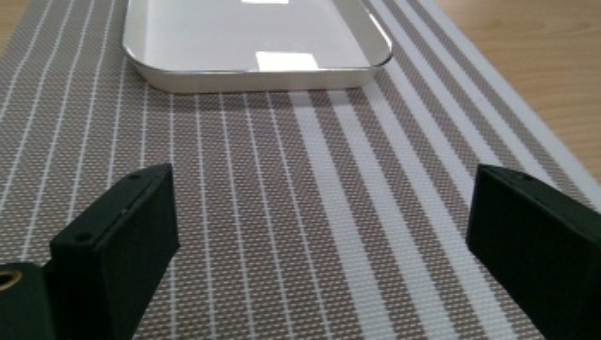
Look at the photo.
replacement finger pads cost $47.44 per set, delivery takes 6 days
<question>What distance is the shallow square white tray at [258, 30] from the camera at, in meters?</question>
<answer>0.244</answer>
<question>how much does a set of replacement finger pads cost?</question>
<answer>a set of replacement finger pads costs $47.44.</answer>
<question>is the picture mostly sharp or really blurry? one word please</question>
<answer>sharp</answer>
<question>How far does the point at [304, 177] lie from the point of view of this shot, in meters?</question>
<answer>0.171</answer>
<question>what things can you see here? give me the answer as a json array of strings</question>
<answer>["tray", "placemat", "table", "gripper fingers"]</answer>
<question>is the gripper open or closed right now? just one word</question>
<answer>open</answer>
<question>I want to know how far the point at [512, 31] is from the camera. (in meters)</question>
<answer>0.301</answer>
